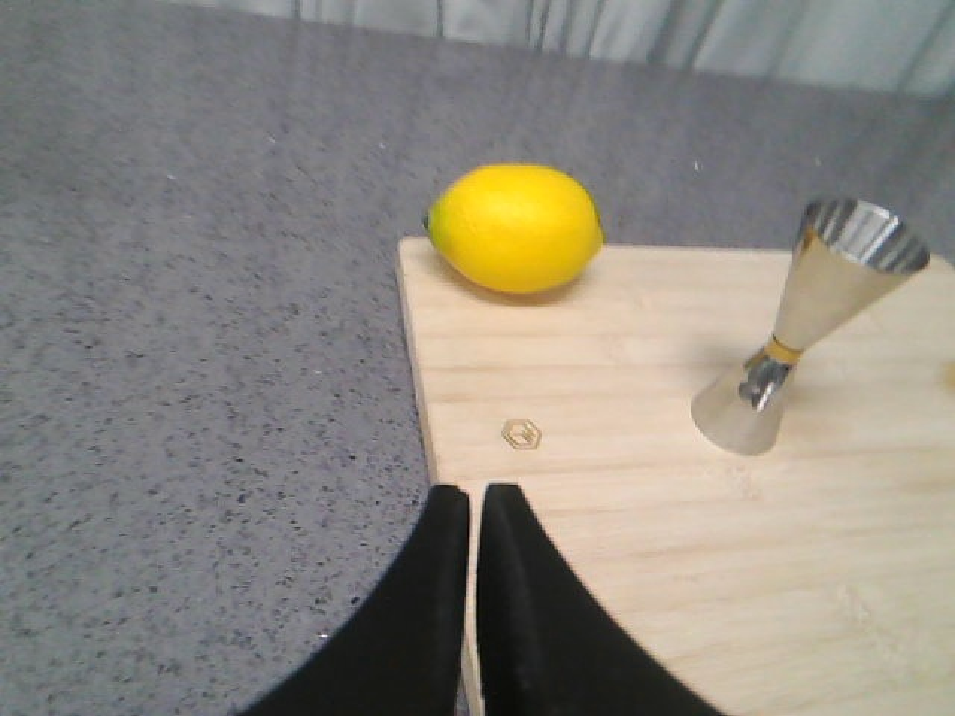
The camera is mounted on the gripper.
**Question:** Would a person facing the camera see the lemon to the right of the jigger?
**Answer:** yes

**Question:** If the jigger were turned to face the lemon, would it be facing to the right or left in the photo?
**Answer:** left

